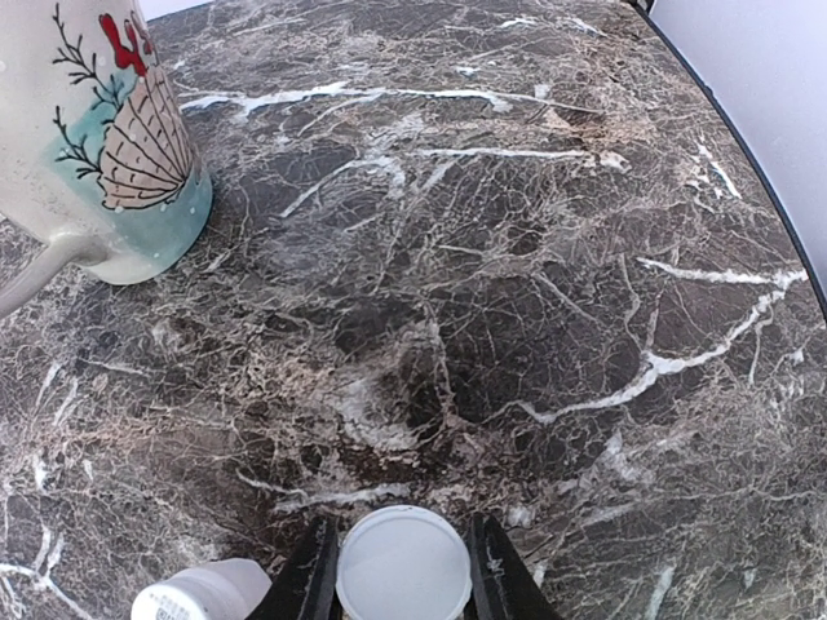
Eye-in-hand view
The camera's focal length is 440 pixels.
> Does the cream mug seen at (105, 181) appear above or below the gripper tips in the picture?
Above
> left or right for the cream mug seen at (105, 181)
Left
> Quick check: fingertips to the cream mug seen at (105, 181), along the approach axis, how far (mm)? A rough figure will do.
59 millimeters
